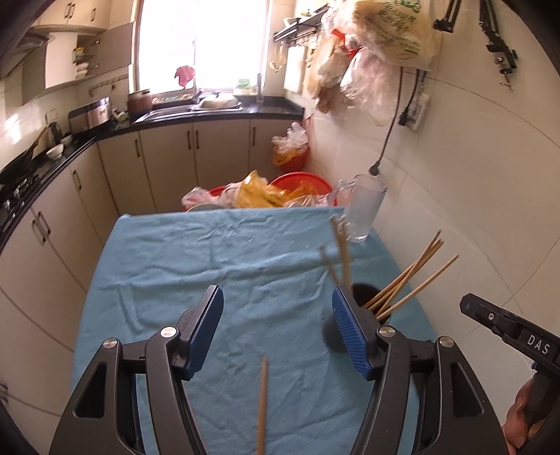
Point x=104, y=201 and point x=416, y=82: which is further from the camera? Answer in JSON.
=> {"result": "point x=104, y=201"}
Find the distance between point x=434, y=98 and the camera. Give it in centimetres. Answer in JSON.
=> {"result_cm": 36.3}
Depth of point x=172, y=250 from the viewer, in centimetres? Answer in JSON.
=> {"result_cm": 42.7}
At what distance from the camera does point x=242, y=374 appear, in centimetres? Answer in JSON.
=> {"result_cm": 26.8}
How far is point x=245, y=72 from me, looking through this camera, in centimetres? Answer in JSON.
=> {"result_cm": 142.5}
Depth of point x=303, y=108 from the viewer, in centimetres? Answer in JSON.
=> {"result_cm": 123.0}
